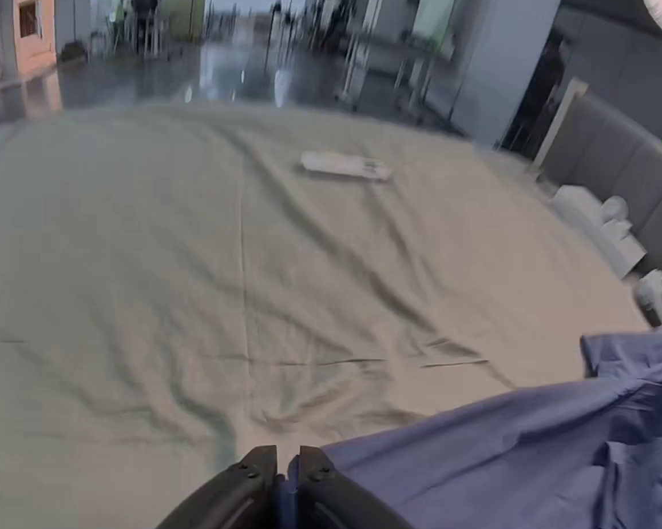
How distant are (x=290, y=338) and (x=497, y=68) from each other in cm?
335.1

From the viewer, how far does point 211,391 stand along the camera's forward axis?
234 mm

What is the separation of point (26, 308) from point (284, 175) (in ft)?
1.39

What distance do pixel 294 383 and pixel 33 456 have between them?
23.0 centimetres

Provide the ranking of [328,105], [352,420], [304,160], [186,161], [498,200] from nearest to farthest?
[352,420]
[186,161]
[304,160]
[498,200]
[328,105]

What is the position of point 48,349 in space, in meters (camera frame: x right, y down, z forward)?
(-0.253, 0.069, 0.210)

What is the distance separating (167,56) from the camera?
13.743ft

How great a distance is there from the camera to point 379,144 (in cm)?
80.4

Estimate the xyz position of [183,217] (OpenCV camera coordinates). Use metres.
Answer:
(-0.188, -0.064, 0.390)

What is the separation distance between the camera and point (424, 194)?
0.64 meters

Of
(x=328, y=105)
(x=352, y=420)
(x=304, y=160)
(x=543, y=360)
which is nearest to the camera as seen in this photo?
(x=352, y=420)

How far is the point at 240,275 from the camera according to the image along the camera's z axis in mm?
340

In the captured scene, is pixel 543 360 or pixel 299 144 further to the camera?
pixel 299 144

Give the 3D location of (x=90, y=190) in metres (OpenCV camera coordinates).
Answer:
(-0.357, -0.126, 0.396)

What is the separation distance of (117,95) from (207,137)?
3068mm

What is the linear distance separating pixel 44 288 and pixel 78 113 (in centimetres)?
69.4

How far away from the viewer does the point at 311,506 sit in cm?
7.0

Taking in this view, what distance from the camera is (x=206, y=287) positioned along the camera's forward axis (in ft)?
1.03

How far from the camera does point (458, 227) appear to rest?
1.865ft

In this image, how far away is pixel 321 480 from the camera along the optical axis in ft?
0.25

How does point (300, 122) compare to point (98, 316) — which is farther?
point (300, 122)

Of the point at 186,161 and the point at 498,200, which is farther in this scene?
the point at 498,200

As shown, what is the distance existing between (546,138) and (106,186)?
135.3 centimetres
